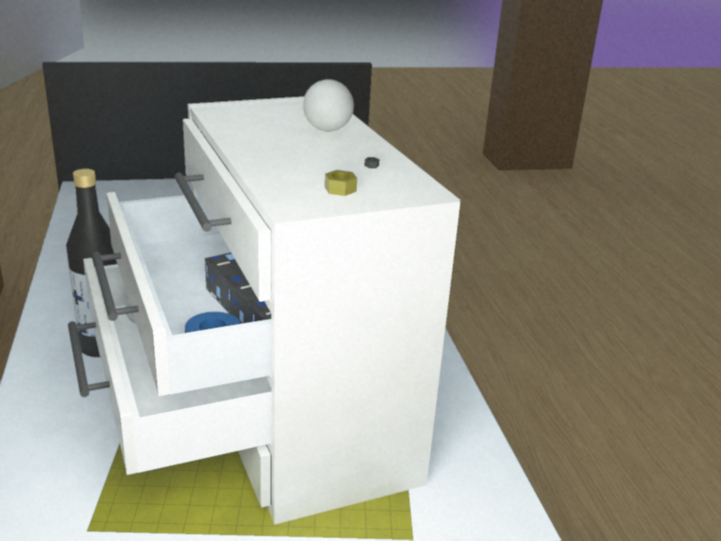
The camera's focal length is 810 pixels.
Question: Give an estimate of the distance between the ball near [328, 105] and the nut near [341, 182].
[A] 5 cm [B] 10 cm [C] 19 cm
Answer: C

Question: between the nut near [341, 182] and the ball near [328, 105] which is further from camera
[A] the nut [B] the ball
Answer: B

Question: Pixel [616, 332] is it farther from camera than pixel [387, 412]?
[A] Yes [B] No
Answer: A

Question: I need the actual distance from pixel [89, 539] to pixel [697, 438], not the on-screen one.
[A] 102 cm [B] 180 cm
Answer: B

